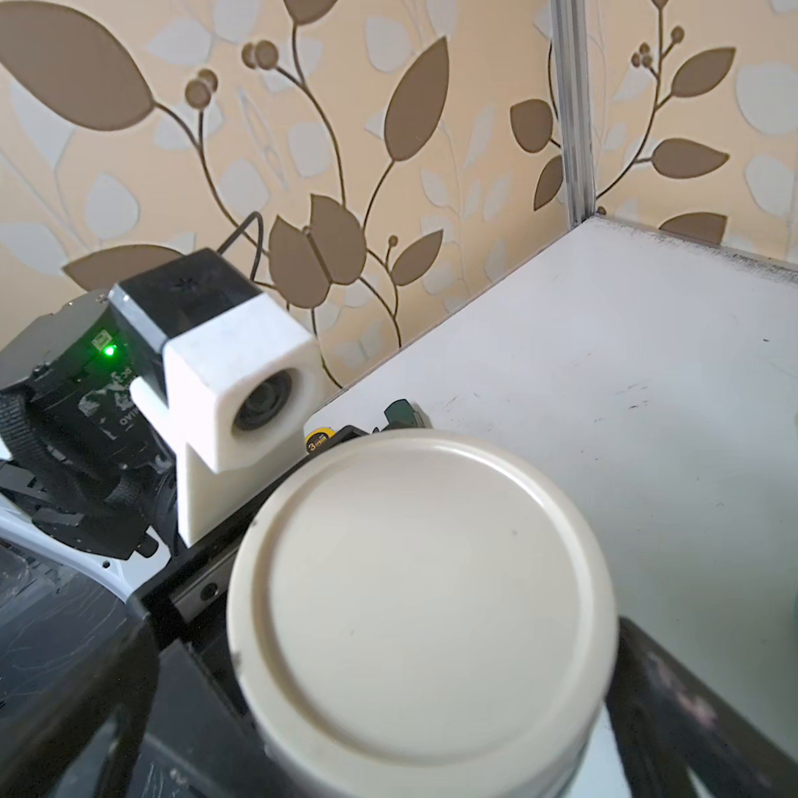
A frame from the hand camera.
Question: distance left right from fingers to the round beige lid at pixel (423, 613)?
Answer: Right: 1.2 cm

